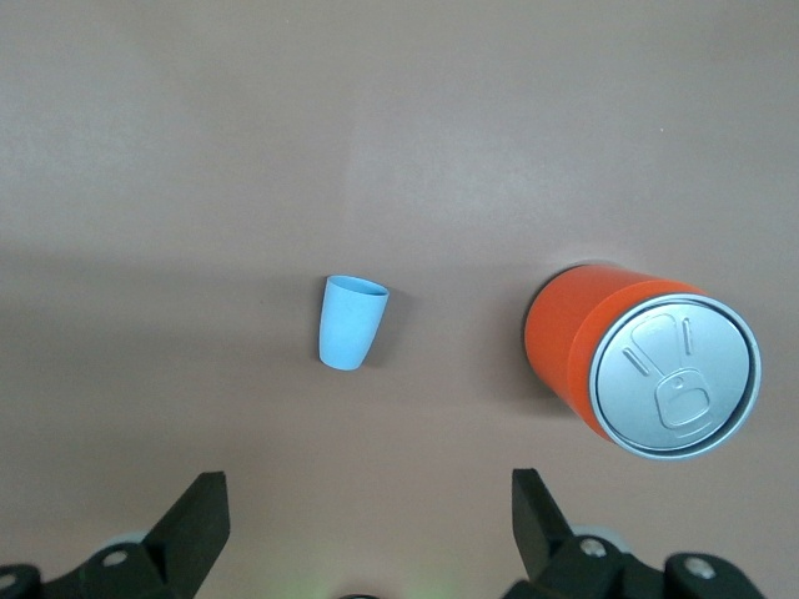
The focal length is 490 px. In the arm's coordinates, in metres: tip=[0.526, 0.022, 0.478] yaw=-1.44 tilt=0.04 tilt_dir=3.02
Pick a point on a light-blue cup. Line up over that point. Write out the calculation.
Light-blue cup: pixel (353, 306)
Going straight down, the gripper lands at: (394, 291)
Error right in the image ≈ -0.048 m
Error up in the image ≈ -0.009 m
Image right, in the arm's axes = (cos(yaw), sin(yaw)) = (cos(-1.44), sin(-1.44)) = (0.130, -0.991)
Image up, in the arm's axes = (-sin(yaw), cos(yaw)) = (0.991, 0.130)
Move = error right * image right + error up * image up = -0.048 * (0.130, -0.991) + (-0.009) * (0.991, 0.130) = (-0.015, 0.046) m
New position = tip + move = (0.526, 0.022) + (-0.015, 0.046) = (0.511, 0.068) m
Length of the move = sqrt((-0.015)^2 + 0.046^2) = 0.048 m
Lined up before the move (within 0.02 m)? 0.048 >= 0.02, so no
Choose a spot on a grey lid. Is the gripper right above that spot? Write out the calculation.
Grey lid: pixel (676, 368)
Going straight down, the gripper lands at: (394, 291)
Error right in the image ≈ 0.272 m
Error up in the image ≈ -0.053 m
Image right, in the arm's axes = (cos(yaw), sin(yaw)) = (cos(-1.44), sin(-1.44)) = (0.130, -0.991)
Image up, in the arm's axes = (-sin(yaw), cos(yaw)) = (0.991, 0.130)
Move = error right * image right + error up * image up = 0.272 * (0.130, -0.991) + (-0.053) * (0.991, 0.130) = (-0.017, -0.276) m
New position = tip + move = (0.526, 0.022) + (-0.017, -0.276) = (0.509, -0.254) m
Length of the move = sqrt((-0.017)^2 + (-0.276)^2) = 0.277 m
Lined up (within 0.02 m)? 0.277 >= 0.02, so no
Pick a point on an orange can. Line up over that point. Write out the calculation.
Orange can: pixel (647, 356)
Going straight down, the gripper lands at: (394, 291)
Error right in the image ≈ 0.244 m
Error up in the image ≈ -0.040 m
Image right, in the arm's axes = (cos(yaw), sin(yaw)) = (cos(-1.44), sin(-1.44)) = (0.130, -0.991)
Image up, in the arm's axes = (-sin(yaw), cos(yaw)) = (0.991, 0.130)
Move = error right * image right + error up * image up = 0.244 * (0.130, -0.991) + (-0.040) * (0.991, 0.130) = (-0.008, -0.247) m
New position = tip + move = (0.526, 0.022) + (-0.008, -0.247) = (0.518, -0.225) m
Length of the move = sqrt((-0.008)^2 + (-0.247)^2) = 0.247 m
Lined up before the move (within 0.02 m)? 0.247 >= 0.02, so no
